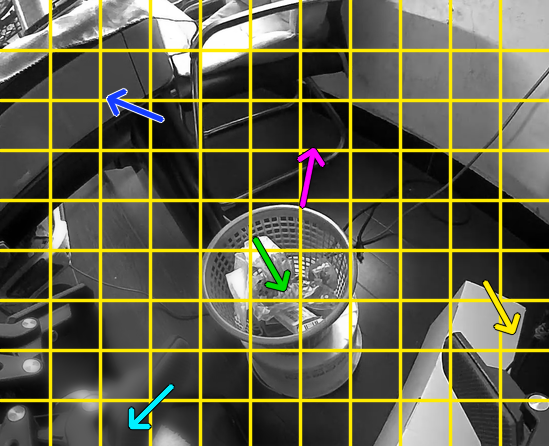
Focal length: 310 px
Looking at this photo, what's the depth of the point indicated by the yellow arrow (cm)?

41.1

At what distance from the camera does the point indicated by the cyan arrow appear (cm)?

6.6

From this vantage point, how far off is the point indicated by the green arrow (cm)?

40.8

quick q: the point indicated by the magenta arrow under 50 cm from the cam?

no

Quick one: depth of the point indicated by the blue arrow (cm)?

27.3

